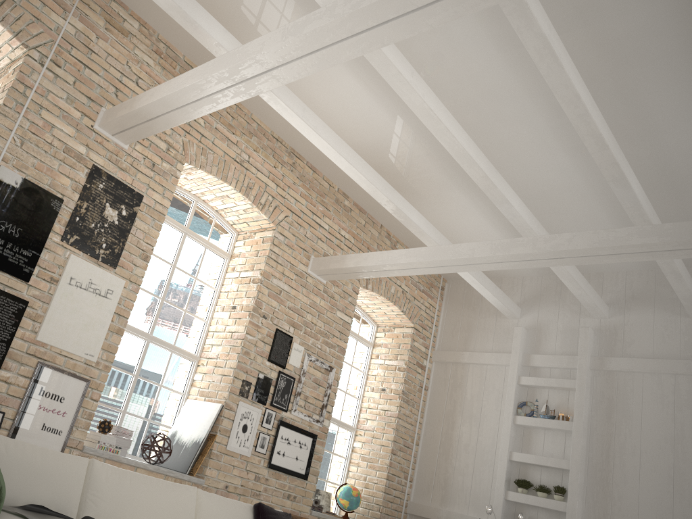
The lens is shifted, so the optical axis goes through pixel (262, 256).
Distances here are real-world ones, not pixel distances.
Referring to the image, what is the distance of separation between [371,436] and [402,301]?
6.60ft

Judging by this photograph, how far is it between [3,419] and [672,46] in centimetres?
594

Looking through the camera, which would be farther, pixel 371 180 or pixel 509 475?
pixel 509 475

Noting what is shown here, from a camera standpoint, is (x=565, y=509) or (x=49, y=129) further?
(x=565, y=509)

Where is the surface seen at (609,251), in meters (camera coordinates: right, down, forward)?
(2.96, -0.05, 5.13)

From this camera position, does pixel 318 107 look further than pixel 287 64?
Yes

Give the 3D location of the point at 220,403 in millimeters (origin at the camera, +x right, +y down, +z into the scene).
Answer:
(-448, 1553, 6376)

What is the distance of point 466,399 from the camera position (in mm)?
8715

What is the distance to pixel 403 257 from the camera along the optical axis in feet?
21.4

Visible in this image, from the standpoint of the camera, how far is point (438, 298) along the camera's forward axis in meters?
9.57

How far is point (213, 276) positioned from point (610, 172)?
13.9ft

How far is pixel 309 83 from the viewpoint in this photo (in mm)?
6178

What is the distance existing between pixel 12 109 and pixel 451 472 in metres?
7.18

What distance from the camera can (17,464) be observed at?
347cm

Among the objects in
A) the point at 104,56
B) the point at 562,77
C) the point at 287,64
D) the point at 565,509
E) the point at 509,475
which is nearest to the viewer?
the point at 287,64

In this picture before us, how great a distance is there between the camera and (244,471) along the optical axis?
6.44 meters

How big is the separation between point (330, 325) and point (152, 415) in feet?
8.16

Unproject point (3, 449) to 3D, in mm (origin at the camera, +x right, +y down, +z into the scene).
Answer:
(-1483, 1103, 3439)

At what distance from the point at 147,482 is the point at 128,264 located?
216cm

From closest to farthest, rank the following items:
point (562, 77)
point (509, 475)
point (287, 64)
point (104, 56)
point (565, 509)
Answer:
point (287, 64) → point (562, 77) → point (104, 56) → point (565, 509) → point (509, 475)

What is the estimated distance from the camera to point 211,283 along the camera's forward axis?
722 centimetres

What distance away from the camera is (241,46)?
166 inches

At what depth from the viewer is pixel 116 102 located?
5662mm
